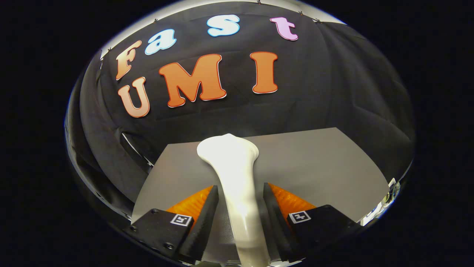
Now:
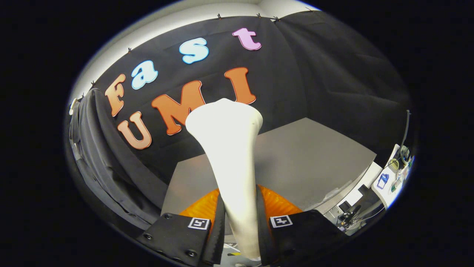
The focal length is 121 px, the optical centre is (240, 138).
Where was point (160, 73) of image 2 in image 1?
[179, 42]
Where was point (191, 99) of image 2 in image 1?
[204, 73]
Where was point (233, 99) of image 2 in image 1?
[252, 83]
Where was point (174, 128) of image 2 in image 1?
[177, 101]
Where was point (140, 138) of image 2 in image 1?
[138, 105]
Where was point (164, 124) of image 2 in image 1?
[167, 94]
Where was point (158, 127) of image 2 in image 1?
[160, 96]
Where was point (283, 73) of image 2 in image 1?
[313, 72]
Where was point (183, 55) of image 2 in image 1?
[209, 28]
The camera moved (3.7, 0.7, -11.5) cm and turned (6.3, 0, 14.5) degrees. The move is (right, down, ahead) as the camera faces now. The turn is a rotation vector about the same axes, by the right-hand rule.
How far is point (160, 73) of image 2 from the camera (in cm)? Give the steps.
In image 1: (179, 42)
Lens distortion: too large to triangulate
Estimated depth ≈ 58.7 cm
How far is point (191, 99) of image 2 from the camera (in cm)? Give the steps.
In image 1: (204, 73)
Lens distortion: too large to triangulate
Estimated depth ≈ 73.9 cm
